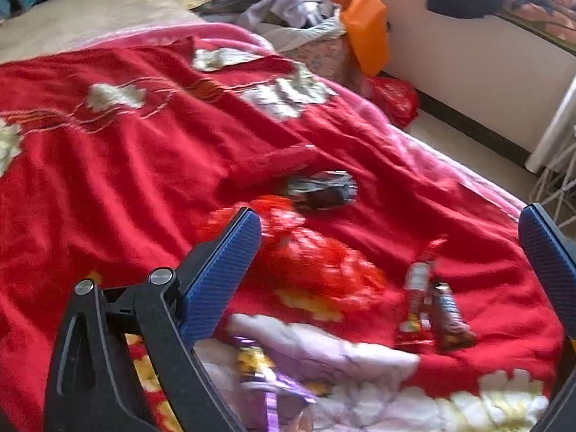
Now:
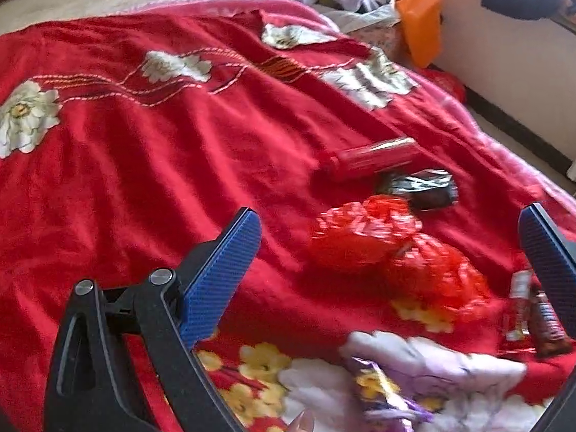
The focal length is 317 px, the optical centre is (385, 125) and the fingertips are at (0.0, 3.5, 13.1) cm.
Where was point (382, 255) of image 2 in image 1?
[262, 247]
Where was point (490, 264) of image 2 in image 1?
[387, 258]
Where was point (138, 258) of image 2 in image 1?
[78, 255]
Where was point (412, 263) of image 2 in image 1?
[289, 254]
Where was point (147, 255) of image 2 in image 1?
[85, 252]
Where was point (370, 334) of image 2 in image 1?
[251, 317]
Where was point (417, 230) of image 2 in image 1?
[297, 224]
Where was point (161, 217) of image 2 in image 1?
[97, 222]
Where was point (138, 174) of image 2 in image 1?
[80, 189]
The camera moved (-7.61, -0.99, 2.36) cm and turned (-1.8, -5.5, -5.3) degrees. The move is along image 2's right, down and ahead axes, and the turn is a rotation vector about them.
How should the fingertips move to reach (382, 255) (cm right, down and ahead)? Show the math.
Match in image 1: (262, 247)
Lens distortion: too large to triangulate
Depth ≈ 19.5 cm
Right of the camera ≈ -0.2 cm
Down from the camera ≈ 8.5 cm
From the fingertips = (right, down, depth) - fingertips = (-0.2, 8.5, 19.5) - (0.0, 3.5, 13.1) = (-0.2, 5.0, 6.4) cm
Between the fingers? no
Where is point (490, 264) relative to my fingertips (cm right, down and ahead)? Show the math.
Match in image 1: (387, 258)
Lens distortion: too large to triangulate
Depth ≈ 25.5 cm
Right of the camera ≈ 9.4 cm
Down from the camera ≈ 12.6 cm
From the fingertips = (right, down, depth) - fingertips = (9.4, 12.6, 25.5) - (0.0, 3.5, 13.1) = (9.4, 9.1, 12.4) cm
Between the fingers? no
